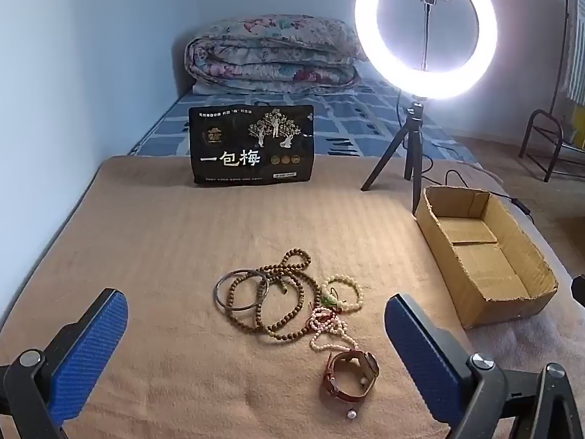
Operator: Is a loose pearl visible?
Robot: yep
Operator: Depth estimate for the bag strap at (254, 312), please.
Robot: I don't see any bag strap in this image.
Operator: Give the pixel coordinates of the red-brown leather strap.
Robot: (353, 372)
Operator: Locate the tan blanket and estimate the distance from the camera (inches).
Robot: (160, 417), 10.0 in
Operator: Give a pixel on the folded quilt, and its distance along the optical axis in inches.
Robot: (272, 54), 44.1 in
